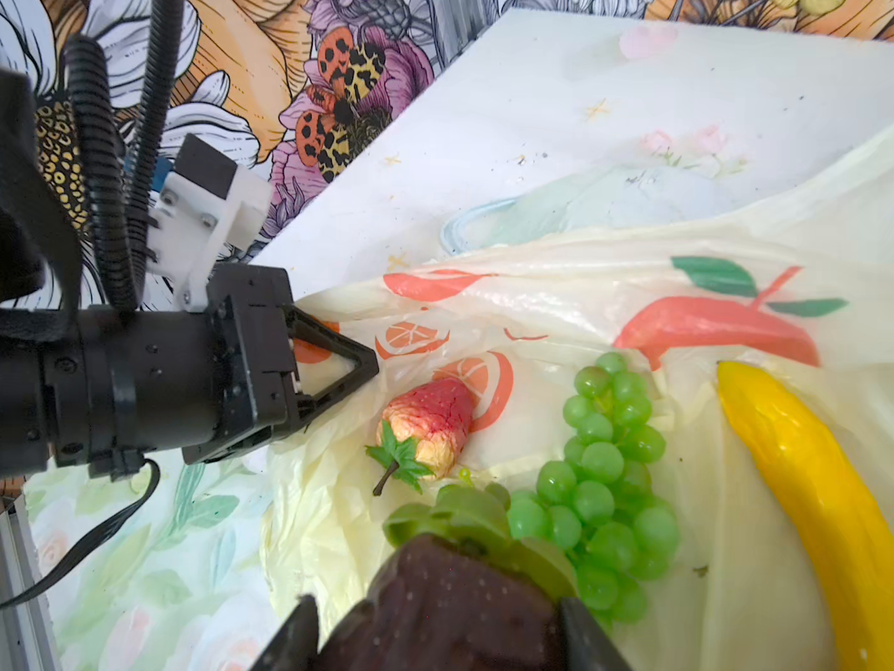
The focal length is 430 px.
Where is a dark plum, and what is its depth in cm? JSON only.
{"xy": [435, 636], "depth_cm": 7.4}
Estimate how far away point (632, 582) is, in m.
0.190
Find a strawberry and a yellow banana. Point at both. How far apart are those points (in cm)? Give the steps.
Strawberry: pixel (428, 425), depth ~ 23.6 cm
Yellow banana: pixel (830, 537), depth ~ 18.1 cm
Difference in the image plane ~ 17.6 cm
Depth difference = 23.6 - 18.1 = 5.5 cm
Total distance = sqrt(difference in the image plane**2 + depth difference**2) = sqrt(17.6**2 + 5.5**2) = 18.4 cm
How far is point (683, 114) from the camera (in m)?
0.346
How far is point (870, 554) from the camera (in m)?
0.169
